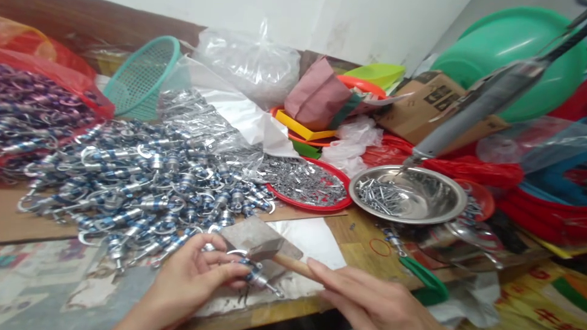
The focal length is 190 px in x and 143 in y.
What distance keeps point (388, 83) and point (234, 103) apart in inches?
19.30

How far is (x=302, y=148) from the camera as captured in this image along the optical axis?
23.30 inches

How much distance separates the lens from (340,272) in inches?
7.04

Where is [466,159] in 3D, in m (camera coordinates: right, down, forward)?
(0.475, -0.016, 0.567)

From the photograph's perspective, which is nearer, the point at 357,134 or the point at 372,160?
the point at 357,134

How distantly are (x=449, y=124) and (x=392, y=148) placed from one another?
0.290 meters

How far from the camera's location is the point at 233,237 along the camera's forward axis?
245 millimetres

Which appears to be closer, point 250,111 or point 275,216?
point 275,216

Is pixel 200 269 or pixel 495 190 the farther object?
pixel 495 190

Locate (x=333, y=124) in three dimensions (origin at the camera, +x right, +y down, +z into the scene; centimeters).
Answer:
(10.0, -13.5, 51.1)

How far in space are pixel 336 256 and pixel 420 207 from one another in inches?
10.61

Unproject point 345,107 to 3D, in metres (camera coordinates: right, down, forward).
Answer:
(0.111, -0.165, 0.451)

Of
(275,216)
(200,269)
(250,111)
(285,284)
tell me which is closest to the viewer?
(200,269)

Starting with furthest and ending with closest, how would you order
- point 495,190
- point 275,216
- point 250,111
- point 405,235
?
1. point 495,190
2. point 250,111
3. point 405,235
4. point 275,216

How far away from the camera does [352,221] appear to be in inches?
15.95

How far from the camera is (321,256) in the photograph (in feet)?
1.006

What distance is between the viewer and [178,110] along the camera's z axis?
0.400 metres

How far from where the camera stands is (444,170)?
526mm

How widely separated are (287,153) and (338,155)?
0.142m

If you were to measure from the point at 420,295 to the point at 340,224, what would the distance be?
0.187 m

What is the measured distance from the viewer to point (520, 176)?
1.556ft

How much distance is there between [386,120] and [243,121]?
1.222 ft

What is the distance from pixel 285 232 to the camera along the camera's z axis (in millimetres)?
333
